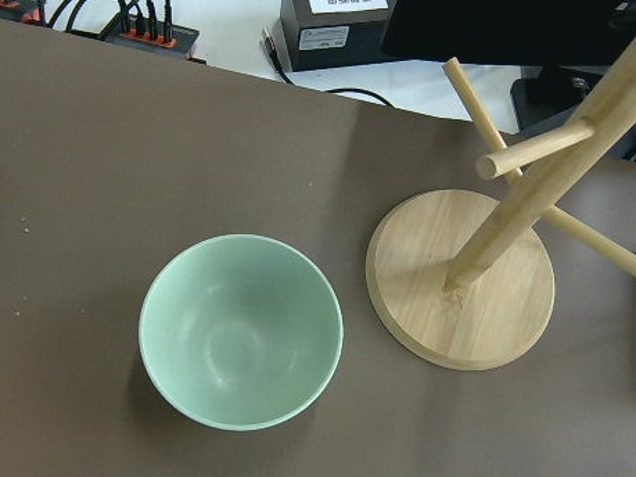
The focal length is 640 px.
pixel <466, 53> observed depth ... 0.566 m
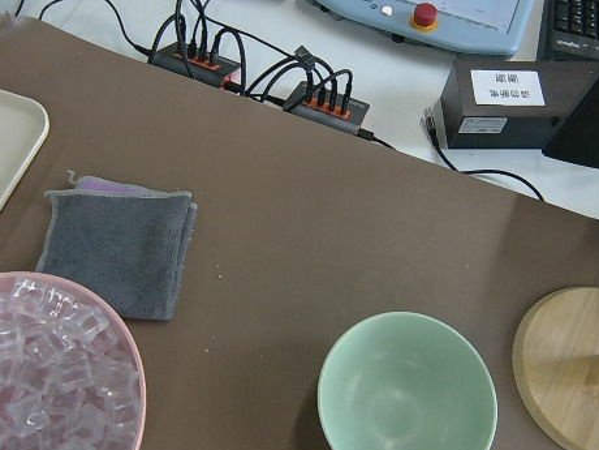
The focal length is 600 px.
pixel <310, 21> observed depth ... 0.816 m
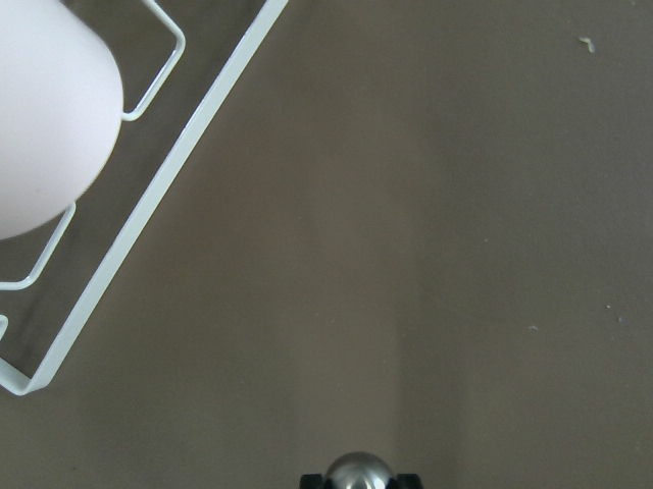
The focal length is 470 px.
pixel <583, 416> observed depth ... 0.198 m
